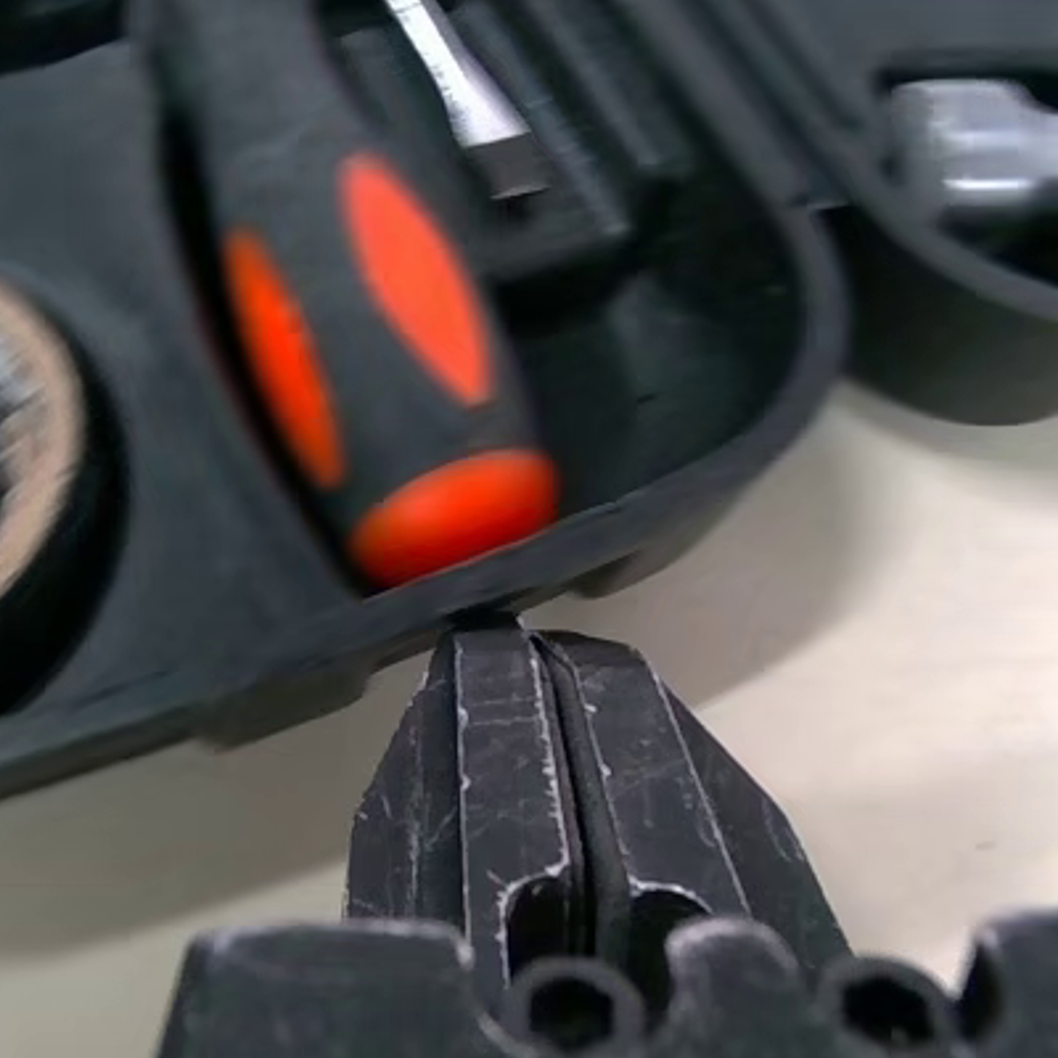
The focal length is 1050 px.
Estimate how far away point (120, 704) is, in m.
0.092
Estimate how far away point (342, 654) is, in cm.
9.5
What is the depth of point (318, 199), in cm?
11.7
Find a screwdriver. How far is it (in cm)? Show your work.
Position in the image: (382, 366)
Opposite edges: (233, 311), (439, 227)
Size in pixels = sqrt((439 - 233)^2 + (311 - 227)^2) = 222 px
True size ≈ 2.5 cm
Distance = focal length * true size / size in pixels = 1050 * 2.5 / 222 = 11.8 cm
